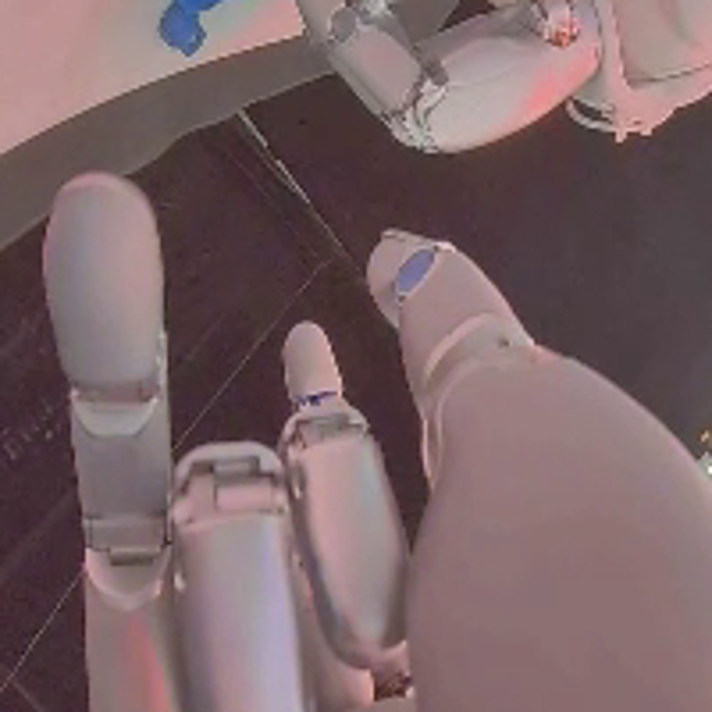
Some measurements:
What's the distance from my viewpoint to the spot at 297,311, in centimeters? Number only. 95.0
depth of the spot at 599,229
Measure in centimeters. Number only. 90.9
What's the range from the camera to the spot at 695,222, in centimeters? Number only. 86.0
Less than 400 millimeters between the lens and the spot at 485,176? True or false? False.
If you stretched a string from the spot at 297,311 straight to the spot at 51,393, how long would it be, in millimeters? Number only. 464
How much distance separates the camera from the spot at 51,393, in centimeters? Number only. 65.8
